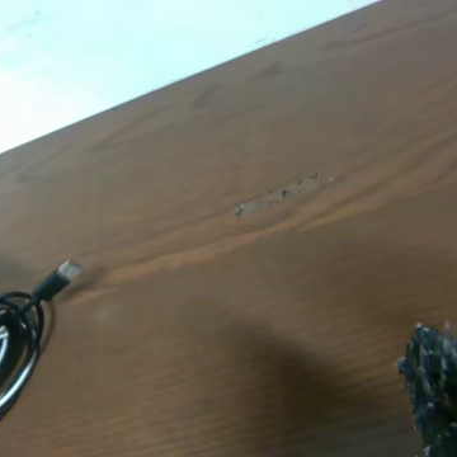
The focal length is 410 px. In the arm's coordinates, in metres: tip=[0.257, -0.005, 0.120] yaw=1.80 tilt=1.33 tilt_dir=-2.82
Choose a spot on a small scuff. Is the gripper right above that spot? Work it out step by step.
Small scuff: at (282, 192)
Spot straight below the gripper: below the picture
Error right in the picture ≈ 0.030 m
Error up in the picture ≈ 0.215 m
Picture right, in the arm's axes = (cos(yaw), sin(yaw)) = (cos(1.80), sin(1.80)) = (-0.227, 0.974)
Picture up, in the arm's axes = (-sin(yaw), cos(yaw)) = (-0.974, -0.227)
Move = error right × picture right + error up × picture up = 0.030 × (-0.227, 0.974) + 0.215 × (-0.974, -0.227) = (-0.216, -0.020) m
New position = tip + move = (0.257, -0.005) + (-0.216, -0.020) = (0.041, -0.025) m
Distance to move = √((-0.216)² + (-0.020)²) = 0.217 m
Lined up (within 0.02 m)? 0.217 ≥ 0.02, so no
